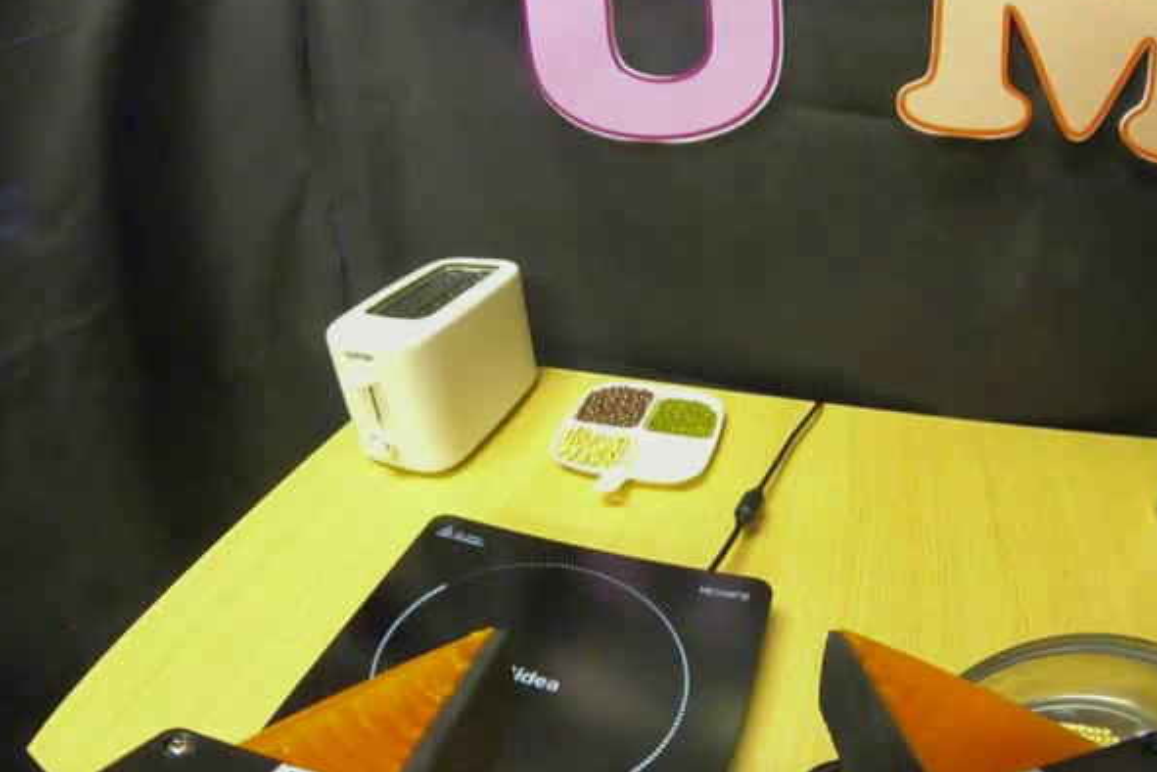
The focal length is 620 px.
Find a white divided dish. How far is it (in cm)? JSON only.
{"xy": [615, 441], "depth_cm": 58.8}
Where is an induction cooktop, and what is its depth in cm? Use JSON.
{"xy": [633, 633], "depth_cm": 34.8}
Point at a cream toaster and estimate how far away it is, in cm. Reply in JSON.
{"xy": [431, 343], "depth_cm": 50.5}
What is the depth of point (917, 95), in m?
0.454
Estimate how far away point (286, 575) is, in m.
0.425
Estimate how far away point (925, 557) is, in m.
0.453
